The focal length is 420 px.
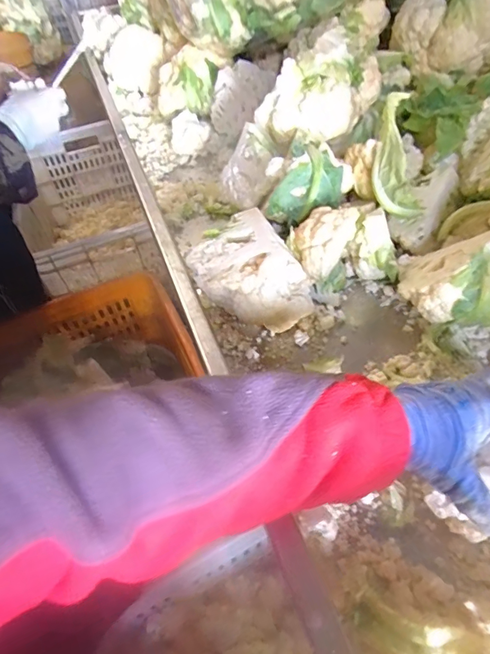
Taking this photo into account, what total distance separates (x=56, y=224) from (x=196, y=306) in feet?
3.38

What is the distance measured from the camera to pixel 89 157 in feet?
3.96

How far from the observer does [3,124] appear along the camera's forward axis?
2.121 ft

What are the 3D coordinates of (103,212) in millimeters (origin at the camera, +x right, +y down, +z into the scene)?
(-373, -301, 1109)

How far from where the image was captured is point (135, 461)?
231mm

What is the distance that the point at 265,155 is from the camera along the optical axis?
1.806ft

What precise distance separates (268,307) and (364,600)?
0.828 ft

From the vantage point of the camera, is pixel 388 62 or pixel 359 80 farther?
pixel 388 62

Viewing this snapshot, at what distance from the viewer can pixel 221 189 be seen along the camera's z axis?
645 mm

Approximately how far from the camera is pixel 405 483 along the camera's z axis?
0.37 meters

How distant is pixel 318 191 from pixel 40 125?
475 mm

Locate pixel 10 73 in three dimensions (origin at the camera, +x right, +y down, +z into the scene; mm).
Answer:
(-419, -452, 751)

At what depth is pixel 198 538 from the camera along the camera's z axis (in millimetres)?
254

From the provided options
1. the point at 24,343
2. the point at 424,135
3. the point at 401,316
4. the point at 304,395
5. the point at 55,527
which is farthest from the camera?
the point at 24,343

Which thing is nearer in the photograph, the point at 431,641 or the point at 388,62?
the point at 431,641

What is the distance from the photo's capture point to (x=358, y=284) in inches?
21.09

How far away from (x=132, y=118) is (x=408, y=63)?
49.6cm

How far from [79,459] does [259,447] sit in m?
0.10

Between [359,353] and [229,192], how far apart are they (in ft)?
1.08

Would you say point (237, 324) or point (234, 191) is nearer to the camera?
point (237, 324)

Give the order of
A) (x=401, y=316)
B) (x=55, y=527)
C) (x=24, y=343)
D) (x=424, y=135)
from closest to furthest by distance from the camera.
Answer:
(x=55, y=527)
(x=401, y=316)
(x=424, y=135)
(x=24, y=343)

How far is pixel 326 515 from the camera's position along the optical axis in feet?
1.08

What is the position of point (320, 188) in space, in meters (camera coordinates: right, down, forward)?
(0.091, -0.167, 0.506)
